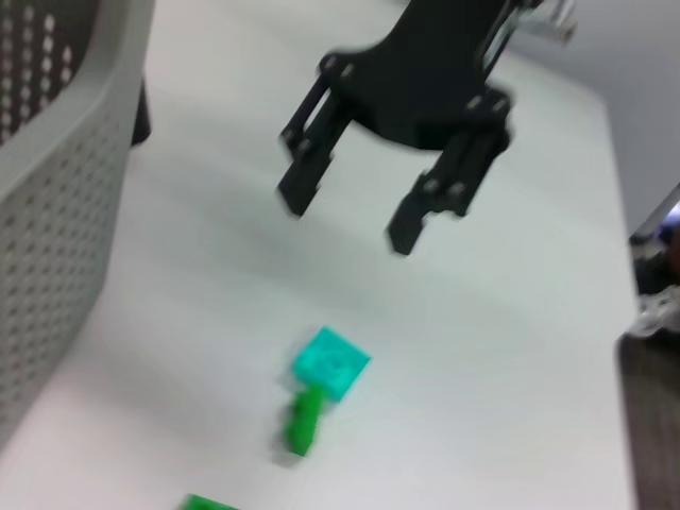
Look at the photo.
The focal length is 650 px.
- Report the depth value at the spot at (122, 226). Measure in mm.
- 368 millimeters
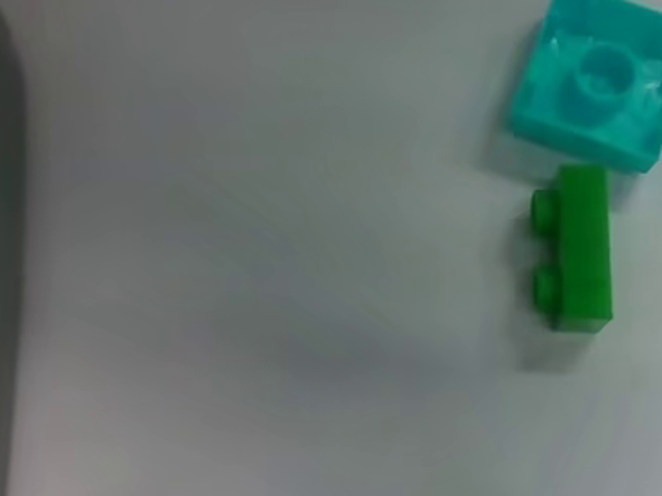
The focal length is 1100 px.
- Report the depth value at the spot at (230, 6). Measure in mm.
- 240 millimeters
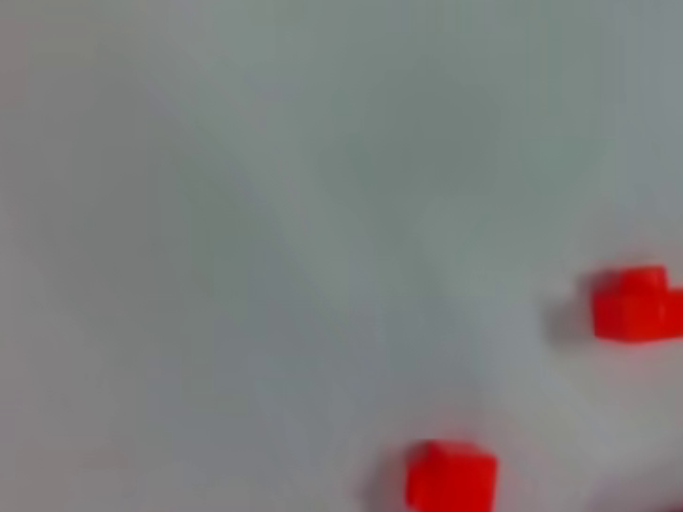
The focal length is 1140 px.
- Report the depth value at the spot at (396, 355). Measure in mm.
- 216 millimeters
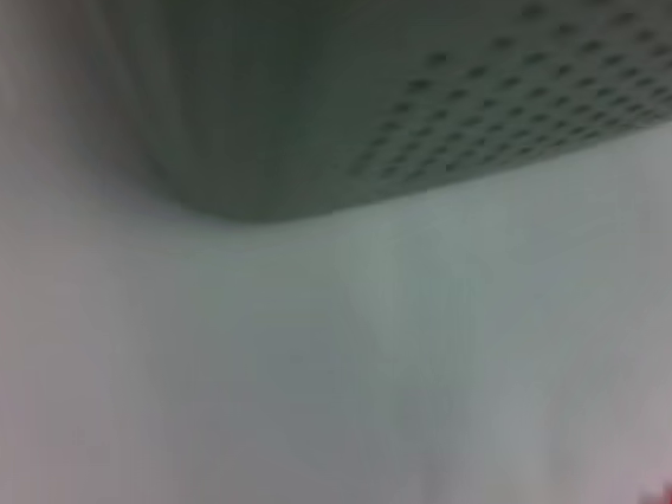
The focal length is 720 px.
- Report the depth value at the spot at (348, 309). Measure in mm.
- 217 millimeters
